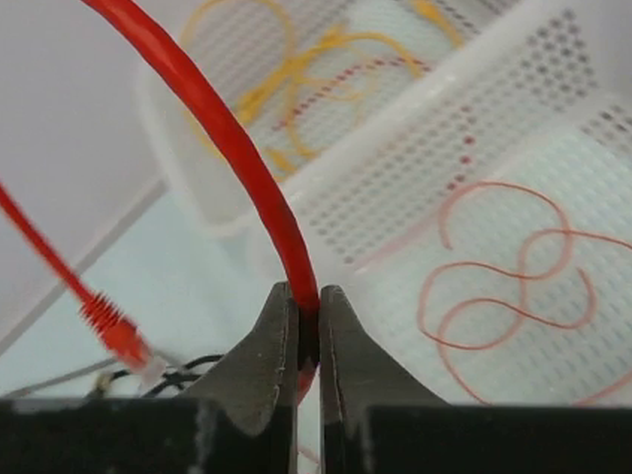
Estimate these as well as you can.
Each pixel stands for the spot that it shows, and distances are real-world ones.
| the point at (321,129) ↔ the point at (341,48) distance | 3.8 in. |
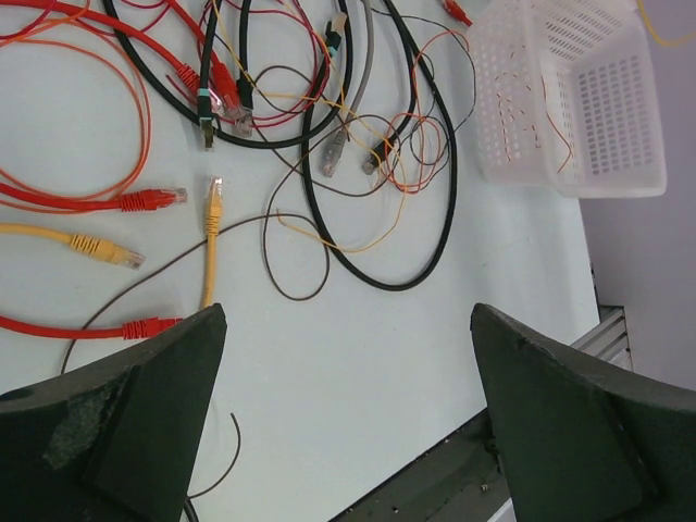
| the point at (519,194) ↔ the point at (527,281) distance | 4.6 in. |
